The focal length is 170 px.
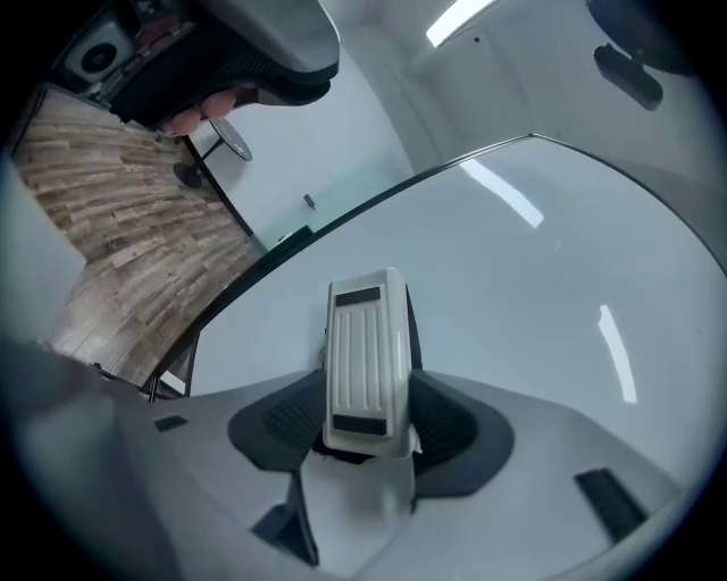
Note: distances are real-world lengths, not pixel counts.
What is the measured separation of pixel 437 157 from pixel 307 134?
183.1cm

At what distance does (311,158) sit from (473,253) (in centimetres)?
240.6

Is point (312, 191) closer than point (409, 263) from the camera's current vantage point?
No

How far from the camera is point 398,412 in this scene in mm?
79

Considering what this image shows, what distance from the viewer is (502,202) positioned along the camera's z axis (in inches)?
6.17

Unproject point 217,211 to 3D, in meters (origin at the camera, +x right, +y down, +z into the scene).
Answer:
(-1.806, -0.947, 1.595)

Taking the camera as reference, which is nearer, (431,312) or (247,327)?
(431,312)

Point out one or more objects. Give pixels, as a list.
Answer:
- whiteboard [545,284]

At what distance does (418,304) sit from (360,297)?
0.053 metres

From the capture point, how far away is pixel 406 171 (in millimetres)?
2095

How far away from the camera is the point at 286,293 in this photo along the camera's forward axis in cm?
20.9

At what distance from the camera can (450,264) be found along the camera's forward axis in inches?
5.59

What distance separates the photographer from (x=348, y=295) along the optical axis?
0.109 m

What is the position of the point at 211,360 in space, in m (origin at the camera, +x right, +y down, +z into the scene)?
(-0.239, 0.109, 0.202)

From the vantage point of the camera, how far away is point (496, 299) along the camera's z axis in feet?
0.363

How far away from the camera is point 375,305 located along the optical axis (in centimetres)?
10.2

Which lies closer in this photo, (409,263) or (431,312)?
(431,312)

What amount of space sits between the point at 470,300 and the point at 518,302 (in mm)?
36
